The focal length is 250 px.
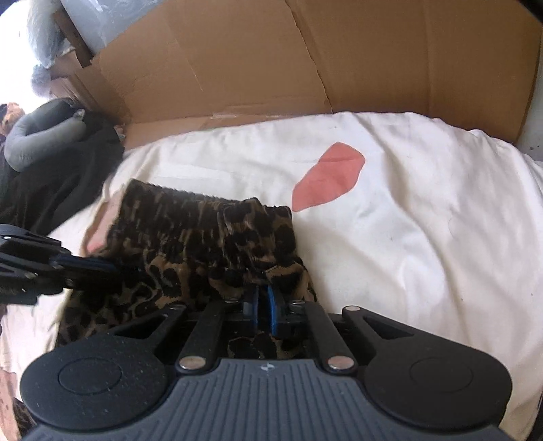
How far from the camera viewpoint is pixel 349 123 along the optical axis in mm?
216

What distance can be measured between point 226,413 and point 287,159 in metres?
0.218

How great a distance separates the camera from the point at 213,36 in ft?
0.742

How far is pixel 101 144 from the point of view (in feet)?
1.109

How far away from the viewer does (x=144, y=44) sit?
27.2cm

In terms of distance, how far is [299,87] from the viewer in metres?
0.248

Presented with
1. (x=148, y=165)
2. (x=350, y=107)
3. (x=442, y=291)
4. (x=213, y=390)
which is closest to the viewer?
(x=213, y=390)

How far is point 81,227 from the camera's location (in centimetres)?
31.1

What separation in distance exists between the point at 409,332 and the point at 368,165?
152 millimetres

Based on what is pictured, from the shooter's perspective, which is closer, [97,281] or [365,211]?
[97,281]

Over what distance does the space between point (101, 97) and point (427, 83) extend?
2.119 feet

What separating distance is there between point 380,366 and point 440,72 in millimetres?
232

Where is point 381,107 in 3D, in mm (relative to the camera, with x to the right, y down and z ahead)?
(112, -130, 220)

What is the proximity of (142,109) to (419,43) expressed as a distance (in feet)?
1.651

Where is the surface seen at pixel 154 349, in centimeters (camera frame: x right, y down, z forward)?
(-3.3, 3.2, 5.6)

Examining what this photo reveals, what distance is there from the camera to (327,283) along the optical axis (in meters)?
0.163

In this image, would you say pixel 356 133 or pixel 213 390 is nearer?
pixel 213 390

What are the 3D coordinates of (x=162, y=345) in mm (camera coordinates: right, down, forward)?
(-32, 33, 61)

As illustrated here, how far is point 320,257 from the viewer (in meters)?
0.174

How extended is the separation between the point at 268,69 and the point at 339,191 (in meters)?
0.173

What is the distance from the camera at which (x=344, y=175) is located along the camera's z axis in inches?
7.64

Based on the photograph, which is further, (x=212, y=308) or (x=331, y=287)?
(x=331, y=287)

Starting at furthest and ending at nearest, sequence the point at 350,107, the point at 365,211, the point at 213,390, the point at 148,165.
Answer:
the point at 148,165 > the point at 350,107 > the point at 365,211 > the point at 213,390
